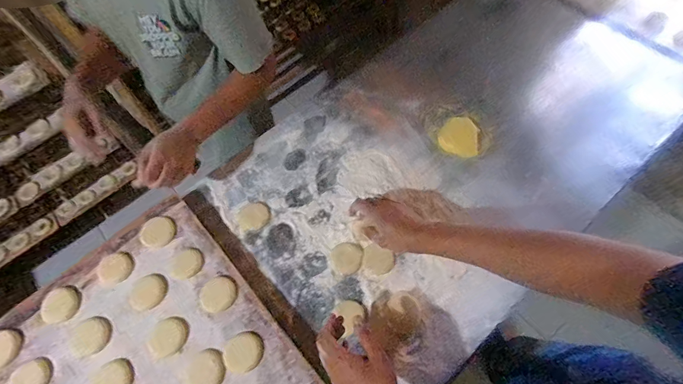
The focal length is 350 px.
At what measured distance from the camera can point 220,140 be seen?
0.884 meters

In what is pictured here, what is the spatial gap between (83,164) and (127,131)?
9.23 inches

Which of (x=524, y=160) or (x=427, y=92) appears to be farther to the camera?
(x=427, y=92)

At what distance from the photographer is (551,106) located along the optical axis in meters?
0.844

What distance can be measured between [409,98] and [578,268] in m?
0.562

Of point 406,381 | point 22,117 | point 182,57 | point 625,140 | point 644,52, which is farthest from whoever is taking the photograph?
point 22,117

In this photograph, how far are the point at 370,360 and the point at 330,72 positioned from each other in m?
0.714

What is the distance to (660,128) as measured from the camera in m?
0.796

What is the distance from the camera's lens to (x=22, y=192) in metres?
1.455

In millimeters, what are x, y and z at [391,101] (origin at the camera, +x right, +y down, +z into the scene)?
(124, -227, 881)

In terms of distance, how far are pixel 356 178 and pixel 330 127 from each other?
15.9 cm

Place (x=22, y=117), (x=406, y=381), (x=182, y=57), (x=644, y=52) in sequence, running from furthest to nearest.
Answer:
(x=22, y=117), (x=644, y=52), (x=182, y=57), (x=406, y=381)

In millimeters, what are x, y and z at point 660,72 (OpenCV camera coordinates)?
(809, -305, 896)

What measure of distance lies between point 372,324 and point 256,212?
0.340m

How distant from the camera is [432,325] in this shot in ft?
2.097

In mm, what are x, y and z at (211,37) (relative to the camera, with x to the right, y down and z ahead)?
(-260, -308, 705)

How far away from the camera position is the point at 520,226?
2.377ft

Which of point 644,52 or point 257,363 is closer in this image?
point 257,363

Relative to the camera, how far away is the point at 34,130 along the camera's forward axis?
4.450 feet

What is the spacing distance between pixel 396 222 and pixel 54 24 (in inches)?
52.08

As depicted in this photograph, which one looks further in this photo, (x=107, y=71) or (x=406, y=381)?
(x=107, y=71)

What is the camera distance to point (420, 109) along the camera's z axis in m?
0.866

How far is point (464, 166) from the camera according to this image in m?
0.790
